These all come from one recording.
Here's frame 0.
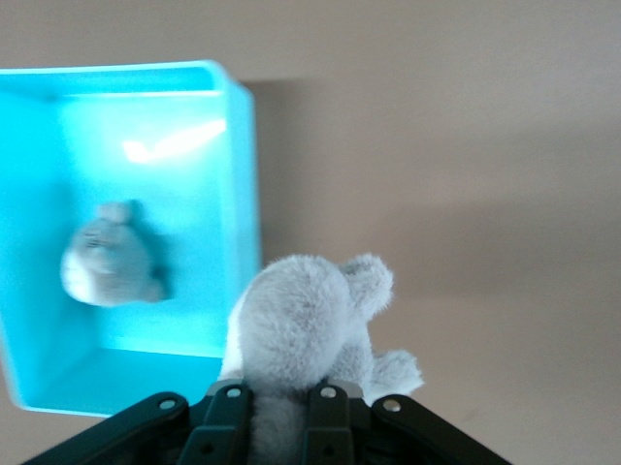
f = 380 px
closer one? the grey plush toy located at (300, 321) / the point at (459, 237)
the grey plush toy located at (300, 321)

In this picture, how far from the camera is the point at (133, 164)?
39.6 centimetres

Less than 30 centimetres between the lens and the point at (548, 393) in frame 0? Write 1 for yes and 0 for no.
0

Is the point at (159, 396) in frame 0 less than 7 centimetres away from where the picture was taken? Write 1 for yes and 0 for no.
0

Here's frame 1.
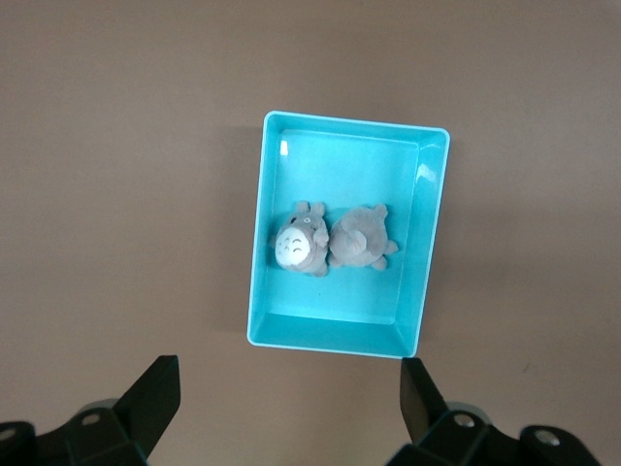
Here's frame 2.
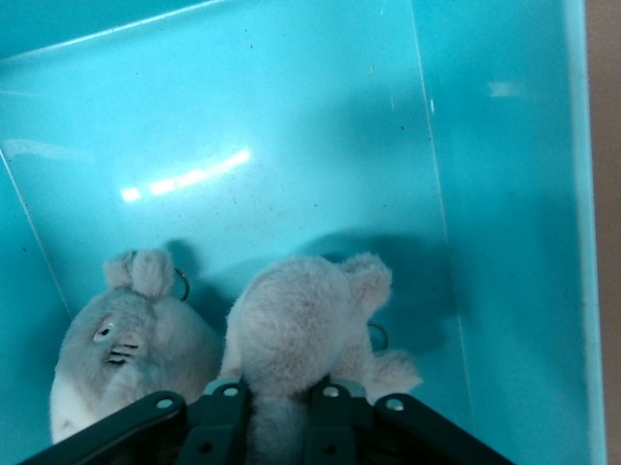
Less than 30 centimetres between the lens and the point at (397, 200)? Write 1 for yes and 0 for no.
1

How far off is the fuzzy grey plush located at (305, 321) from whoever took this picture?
12.9 centimetres

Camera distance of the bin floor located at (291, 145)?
18.9 centimetres

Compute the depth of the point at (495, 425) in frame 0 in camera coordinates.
42.9 centimetres

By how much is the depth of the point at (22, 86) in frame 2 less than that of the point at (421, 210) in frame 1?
37.1 centimetres

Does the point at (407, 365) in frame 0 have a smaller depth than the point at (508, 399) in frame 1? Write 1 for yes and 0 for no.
1

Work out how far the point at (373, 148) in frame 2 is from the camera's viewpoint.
18.8 centimetres

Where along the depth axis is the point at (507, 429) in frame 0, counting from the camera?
42.8 centimetres

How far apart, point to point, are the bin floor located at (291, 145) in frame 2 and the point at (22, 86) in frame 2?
13.8 centimetres

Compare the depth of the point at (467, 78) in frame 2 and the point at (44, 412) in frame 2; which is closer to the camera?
the point at (467, 78) in frame 2

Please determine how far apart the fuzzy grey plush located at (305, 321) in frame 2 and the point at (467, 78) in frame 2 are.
10.7 centimetres

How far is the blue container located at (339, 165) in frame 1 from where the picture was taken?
59.0 centimetres

